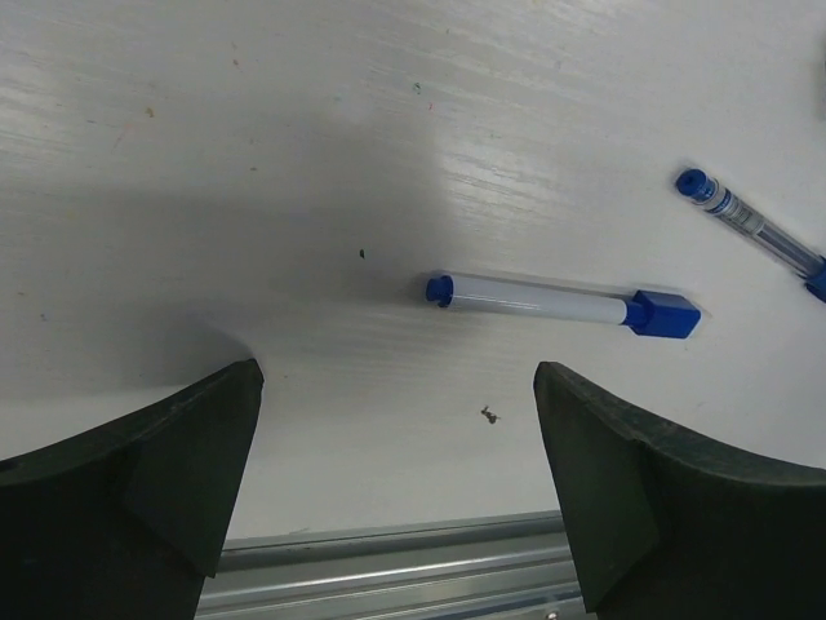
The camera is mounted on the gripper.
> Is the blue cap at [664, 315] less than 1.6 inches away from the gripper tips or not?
No
